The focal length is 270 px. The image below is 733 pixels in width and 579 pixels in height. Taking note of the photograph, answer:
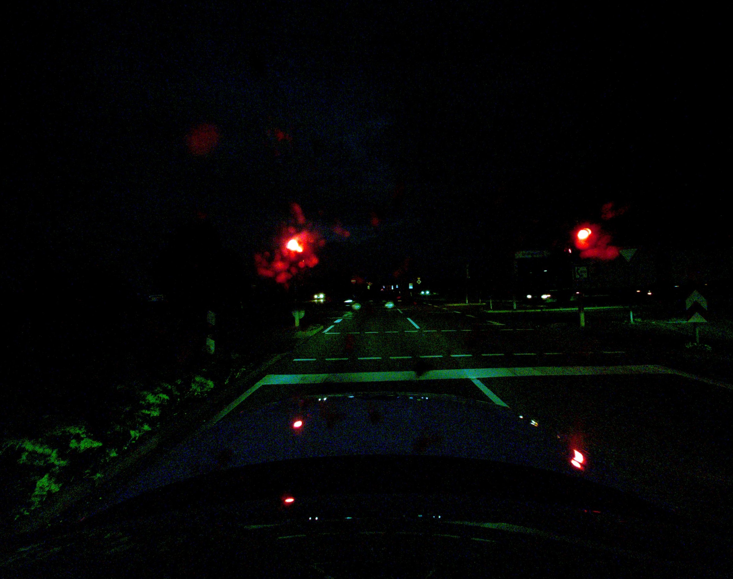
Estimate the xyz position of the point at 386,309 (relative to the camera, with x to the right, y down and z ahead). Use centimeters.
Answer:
(113, 165, 2133)

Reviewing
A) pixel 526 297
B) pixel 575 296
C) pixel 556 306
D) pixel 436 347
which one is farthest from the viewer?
pixel 526 297

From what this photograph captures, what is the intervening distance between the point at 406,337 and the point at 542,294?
62.9 ft

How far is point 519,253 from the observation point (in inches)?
691

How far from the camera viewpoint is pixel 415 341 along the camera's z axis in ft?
25.6

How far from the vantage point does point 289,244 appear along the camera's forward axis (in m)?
10.5

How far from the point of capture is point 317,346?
7.47 metres

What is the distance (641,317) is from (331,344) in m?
14.2

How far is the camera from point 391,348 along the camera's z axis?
7.11 m

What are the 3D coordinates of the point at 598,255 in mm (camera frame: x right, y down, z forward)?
(18404, -2585, 22233)

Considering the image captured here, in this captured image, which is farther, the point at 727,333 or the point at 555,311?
the point at 555,311

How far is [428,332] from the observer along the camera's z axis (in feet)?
30.8

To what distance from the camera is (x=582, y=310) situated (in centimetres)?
1624

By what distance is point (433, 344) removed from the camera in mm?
7411

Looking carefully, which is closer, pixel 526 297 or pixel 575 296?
pixel 575 296

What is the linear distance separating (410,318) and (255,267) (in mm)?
27422

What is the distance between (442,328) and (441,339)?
7.91 feet

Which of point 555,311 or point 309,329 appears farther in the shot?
point 555,311

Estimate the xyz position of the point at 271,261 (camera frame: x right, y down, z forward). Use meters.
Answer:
(-13.03, -3.32, 35.62)

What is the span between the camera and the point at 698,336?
24.9 feet

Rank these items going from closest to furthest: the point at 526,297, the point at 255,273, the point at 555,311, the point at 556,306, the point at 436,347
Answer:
the point at 436,347
the point at 555,311
the point at 556,306
the point at 526,297
the point at 255,273

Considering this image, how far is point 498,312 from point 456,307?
5699mm

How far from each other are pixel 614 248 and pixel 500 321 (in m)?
4.88
